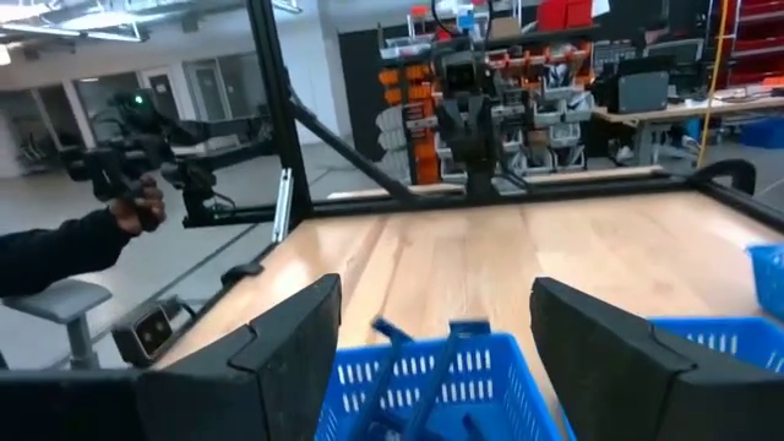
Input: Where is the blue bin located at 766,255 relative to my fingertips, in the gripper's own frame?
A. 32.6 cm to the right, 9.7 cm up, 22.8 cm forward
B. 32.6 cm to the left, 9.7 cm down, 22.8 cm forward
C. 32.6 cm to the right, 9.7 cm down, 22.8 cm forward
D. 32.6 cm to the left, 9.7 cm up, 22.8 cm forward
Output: C
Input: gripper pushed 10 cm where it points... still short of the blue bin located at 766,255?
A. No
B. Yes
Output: B
